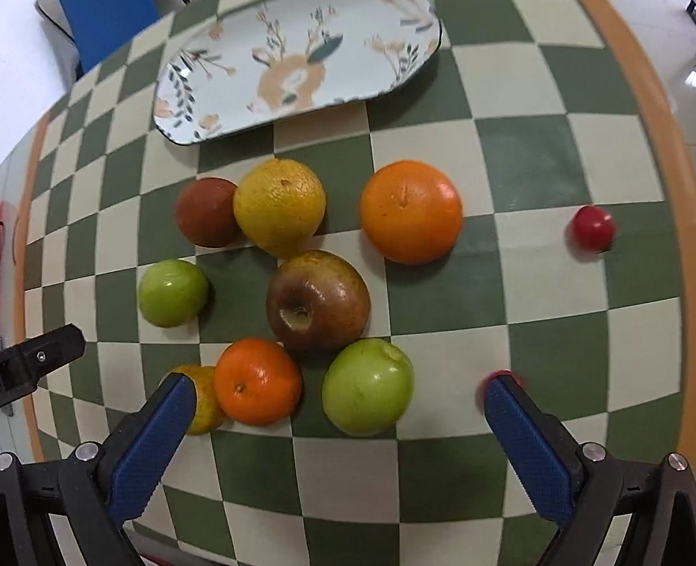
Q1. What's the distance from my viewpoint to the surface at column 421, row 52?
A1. 22.7 cm.

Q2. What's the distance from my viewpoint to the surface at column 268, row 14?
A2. 26.9 cm.

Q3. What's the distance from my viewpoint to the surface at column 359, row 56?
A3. 25.2 cm.

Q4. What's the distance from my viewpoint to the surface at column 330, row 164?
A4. 26.0 cm.

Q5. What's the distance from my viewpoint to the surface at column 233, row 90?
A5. 28.3 cm.

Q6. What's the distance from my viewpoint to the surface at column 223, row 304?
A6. 27.6 cm.

